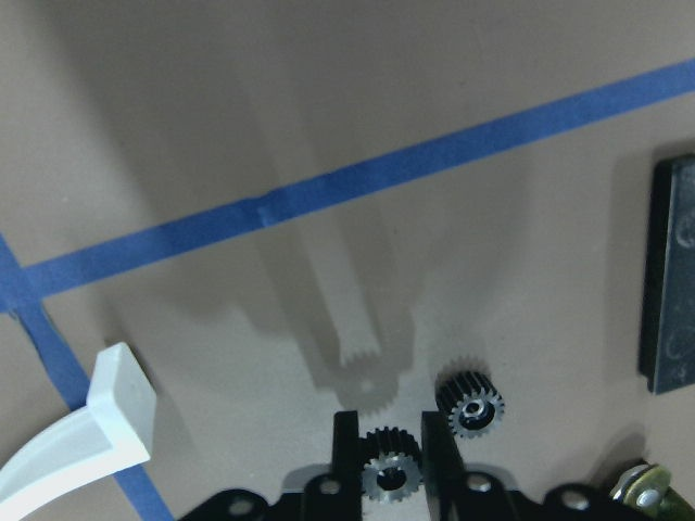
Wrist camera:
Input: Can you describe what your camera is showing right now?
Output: I'm looking down at a plain brownish-grey surface marked with strips of blue tape. Two small toothed gears are near the bottom, one between my black gripper fingers and the other just beside them. There's also a curved white piece at the lower left, a dark block at the right edge, and a rounded metallic part in the lower right corner.
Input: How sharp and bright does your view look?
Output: Rather dim and slightly soft.
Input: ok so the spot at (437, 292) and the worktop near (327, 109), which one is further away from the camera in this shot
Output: The spot at (437, 292)
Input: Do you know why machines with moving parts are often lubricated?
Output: Lubrication reduces friction and wear between parts that rub against each other.
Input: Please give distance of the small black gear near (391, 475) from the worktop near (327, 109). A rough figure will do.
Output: ~4 in
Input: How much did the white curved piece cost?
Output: I can't tell its price from what I see.
